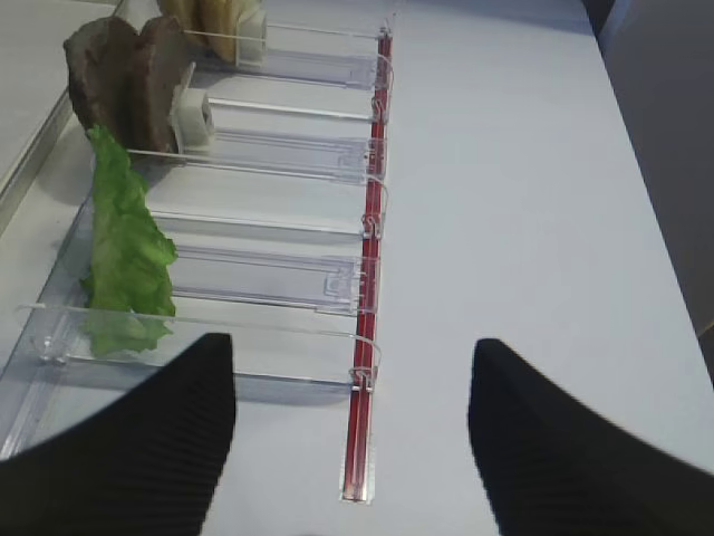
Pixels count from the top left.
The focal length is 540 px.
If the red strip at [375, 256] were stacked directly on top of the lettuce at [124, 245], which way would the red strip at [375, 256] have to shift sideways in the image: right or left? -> left
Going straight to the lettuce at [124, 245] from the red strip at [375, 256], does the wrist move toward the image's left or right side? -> left
